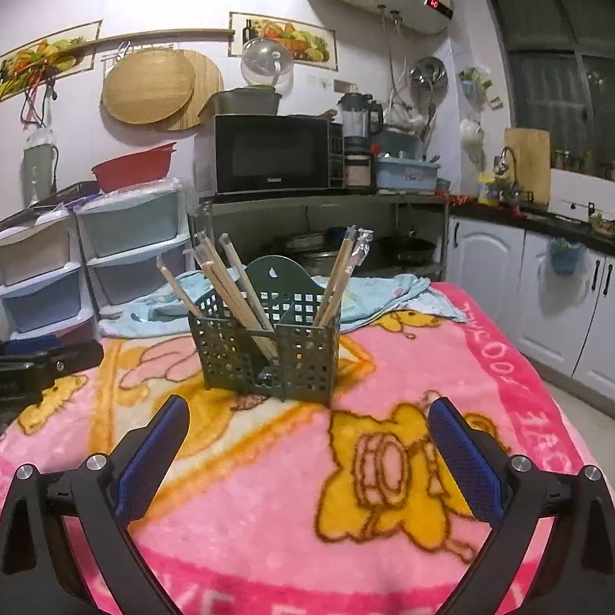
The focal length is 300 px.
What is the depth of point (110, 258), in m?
0.708
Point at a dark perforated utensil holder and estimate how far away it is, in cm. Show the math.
Pixel: (234, 363)
Endpoints: (256, 393), (273, 255)
Size in the image = sqrt((273 - 256)^2 + (393 - 255)^2) = 139 px
Actual size: about 17.5 cm
Depth = focal length * actual size / size in the image = 300 * 17.5 / 139 = 37.8 cm
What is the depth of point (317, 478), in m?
0.252
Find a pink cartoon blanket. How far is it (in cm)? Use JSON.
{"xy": [288, 514], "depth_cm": 21.6}
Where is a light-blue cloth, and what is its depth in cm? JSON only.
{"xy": [159, 313], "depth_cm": 56.9}
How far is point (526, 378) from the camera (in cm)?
34.6
